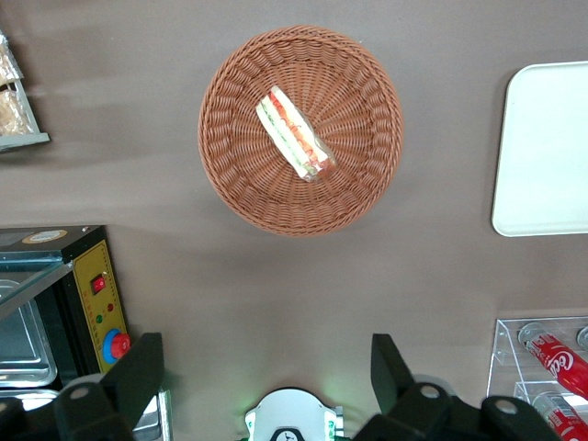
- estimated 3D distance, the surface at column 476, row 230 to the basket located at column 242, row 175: 40cm.
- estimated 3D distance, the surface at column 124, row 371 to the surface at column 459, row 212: 58cm.
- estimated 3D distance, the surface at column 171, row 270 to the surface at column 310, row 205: 28cm.
